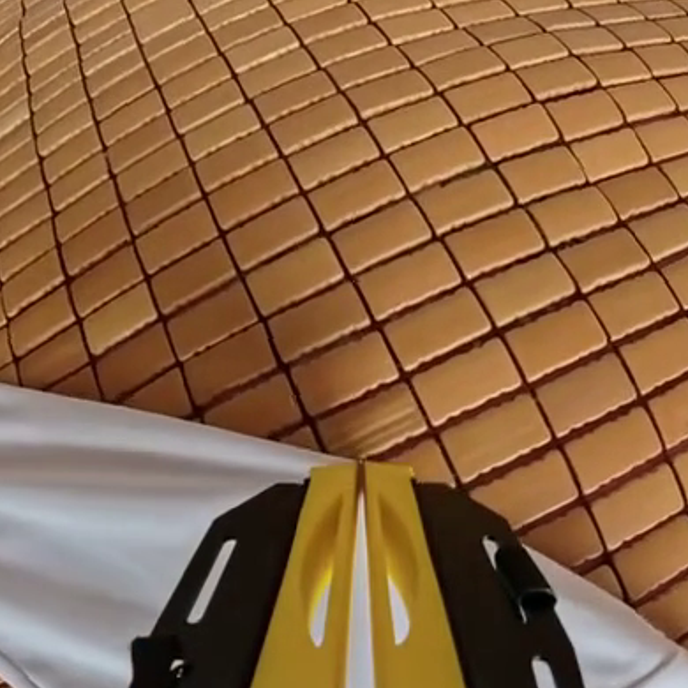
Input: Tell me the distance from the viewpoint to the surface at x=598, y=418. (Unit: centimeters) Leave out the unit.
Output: 18.3
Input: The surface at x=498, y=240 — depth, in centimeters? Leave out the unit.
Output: 21.1
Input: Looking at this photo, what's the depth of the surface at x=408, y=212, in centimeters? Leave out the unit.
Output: 22.1
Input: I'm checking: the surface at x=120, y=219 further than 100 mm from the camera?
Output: yes
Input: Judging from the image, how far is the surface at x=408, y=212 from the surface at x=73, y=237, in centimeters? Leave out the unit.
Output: 17.3
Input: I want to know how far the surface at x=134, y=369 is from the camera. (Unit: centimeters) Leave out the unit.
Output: 21.5
